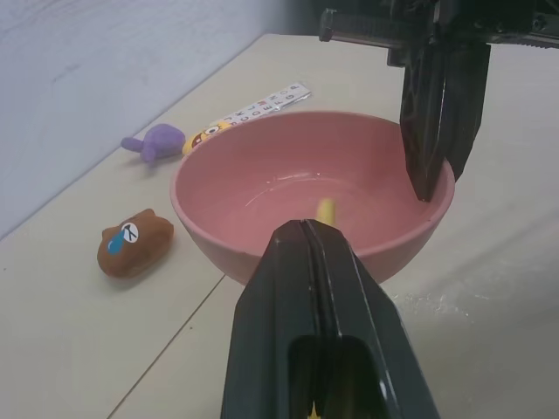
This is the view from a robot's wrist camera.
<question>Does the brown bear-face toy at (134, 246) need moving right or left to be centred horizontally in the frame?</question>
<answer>right</answer>
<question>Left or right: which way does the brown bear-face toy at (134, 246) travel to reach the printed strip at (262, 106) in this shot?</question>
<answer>right</answer>
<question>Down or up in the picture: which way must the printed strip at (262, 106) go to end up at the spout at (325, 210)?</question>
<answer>down</answer>
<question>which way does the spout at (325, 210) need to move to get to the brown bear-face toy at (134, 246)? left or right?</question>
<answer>left</answer>
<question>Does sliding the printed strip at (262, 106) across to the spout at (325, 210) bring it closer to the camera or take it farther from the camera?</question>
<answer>closer</answer>
